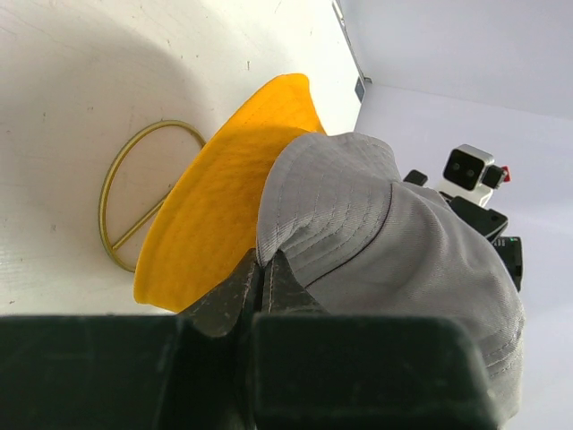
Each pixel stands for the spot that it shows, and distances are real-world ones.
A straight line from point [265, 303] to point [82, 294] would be 24.4 cm long.
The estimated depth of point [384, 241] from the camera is 17.3 cm.
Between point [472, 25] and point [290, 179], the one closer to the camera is point [290, 179].
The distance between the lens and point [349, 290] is 17.6 cm.
